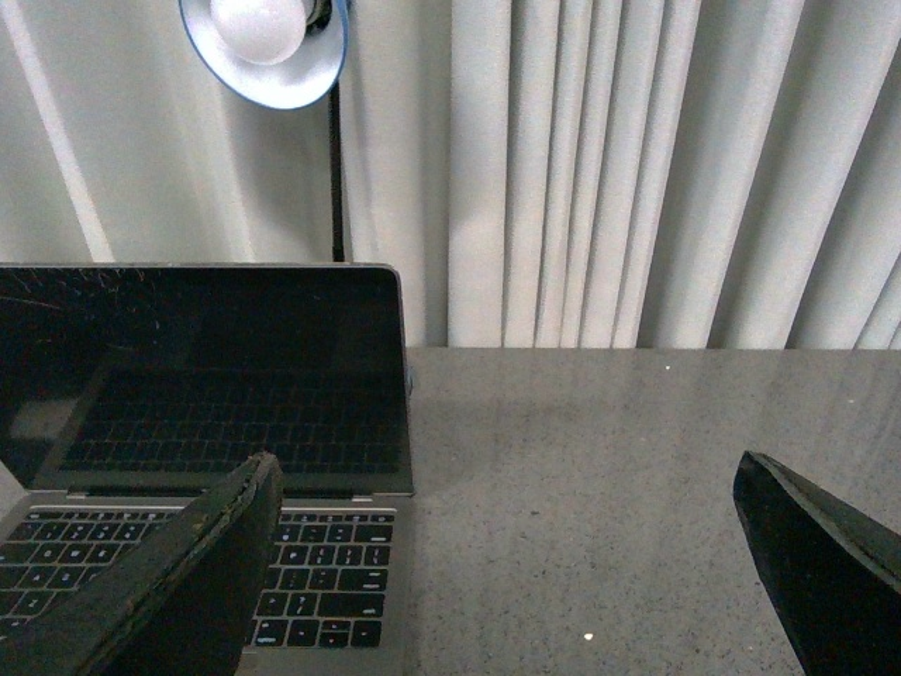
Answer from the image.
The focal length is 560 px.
Q: Looking at the image, does the keyboard located at x=327, y=573 sit to the right of the end effector? Return a boolean.
A: False
Q: remaining fingertip advance to the keyboard located at x=327, y=573?
A: Around 173 mm to go.
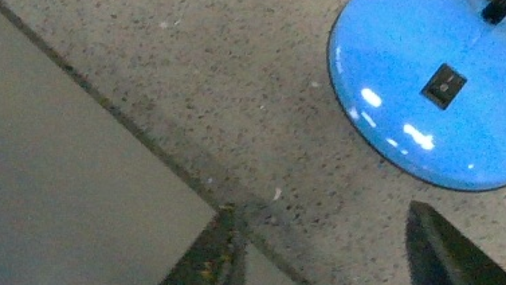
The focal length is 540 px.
Q: Looking at the image, does the laptop located at x=12, y=226 sit to the right of the end effector? Return a boolean.
A: False
Q: remaining fingertip advance to the laptop located at x=12, y=226?
A: Around 79 mm to go.
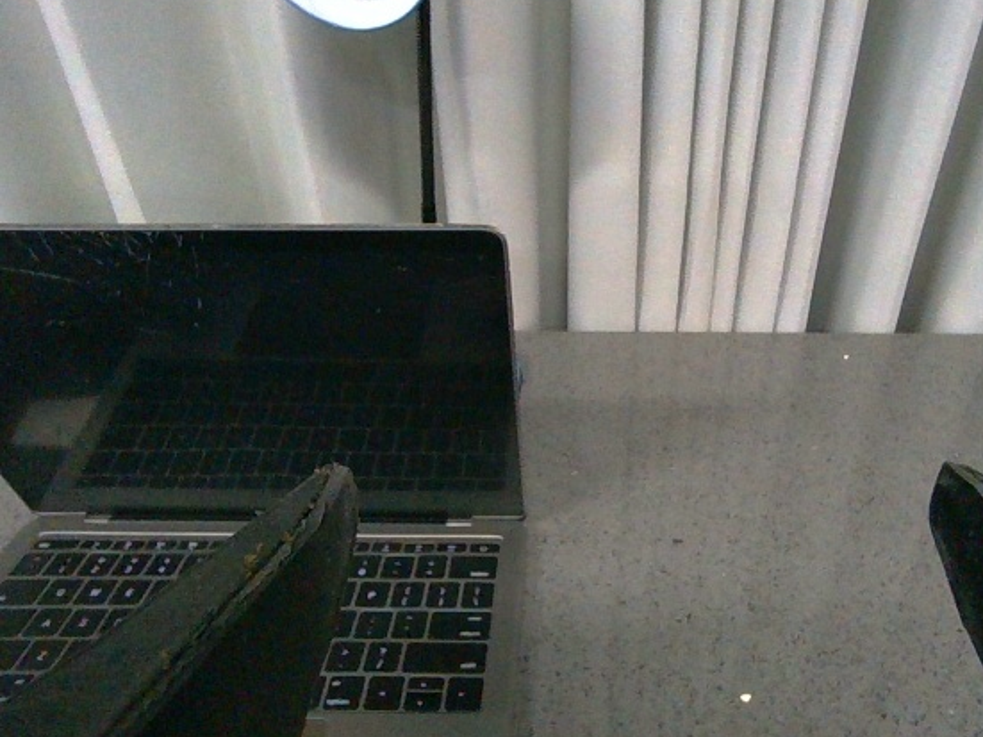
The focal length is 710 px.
Q: Looking at the image, does the keyboard located at x=414, y=621 sit to the right of the end effector? Return a boolean.
A: False
Q: remaining fingertip advance to the keyboard located at x=414, y=621?
A: Around 170 mm to go.
